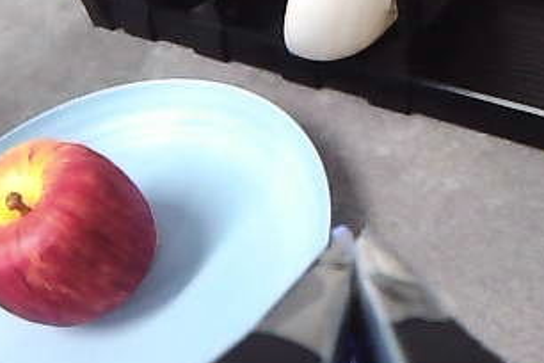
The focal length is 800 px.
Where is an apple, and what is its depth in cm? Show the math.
Pixel: (59, 232)
Endpoints: (18, 313), (97, 154)
Span in pixels = √((97 - 18)² + (313 - 154)²) = 178 px
True span ≈ 6.7 cm
Depth = focal length · true span / span in pixels = 800 · 6.7 / 178 = 30.1 cm
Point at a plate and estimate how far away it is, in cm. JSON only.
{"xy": [226, 194], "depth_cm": 37.5}
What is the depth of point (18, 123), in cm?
44.6
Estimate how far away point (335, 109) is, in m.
0.41
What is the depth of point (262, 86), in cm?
43.3
